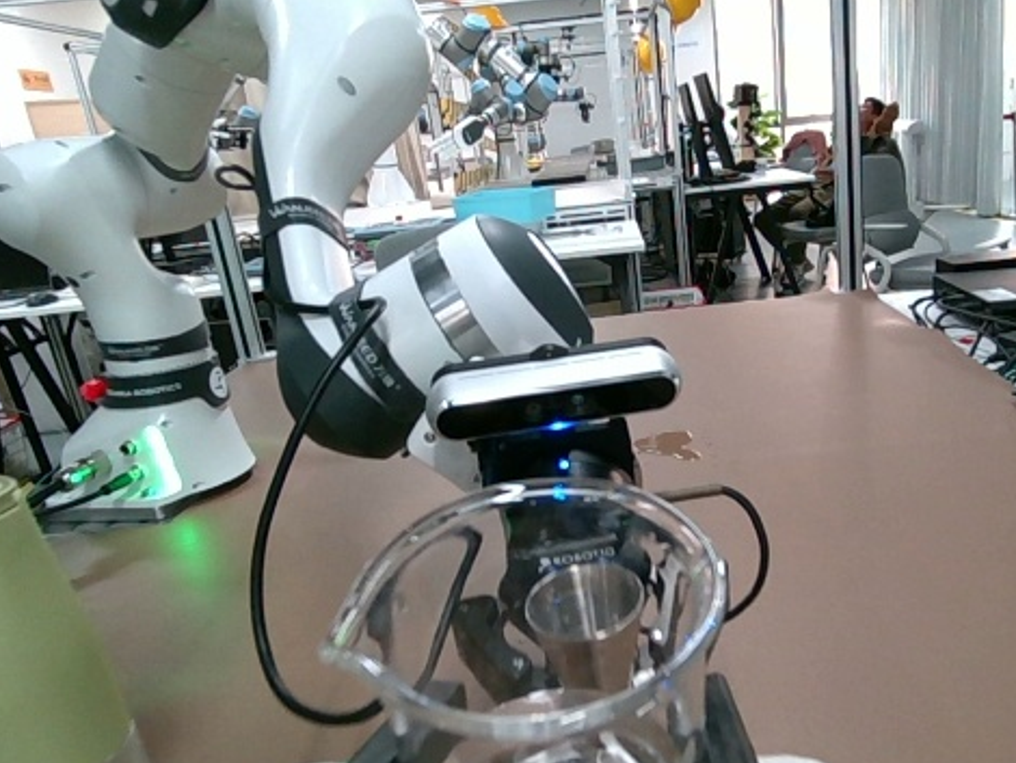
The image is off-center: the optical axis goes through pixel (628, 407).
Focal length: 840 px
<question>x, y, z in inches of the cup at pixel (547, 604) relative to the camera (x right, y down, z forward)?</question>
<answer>-0.5, 1.4, 5.8</answer>
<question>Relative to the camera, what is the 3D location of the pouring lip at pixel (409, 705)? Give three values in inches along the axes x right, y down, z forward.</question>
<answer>-1.2, 1.6, 4.4</answer>
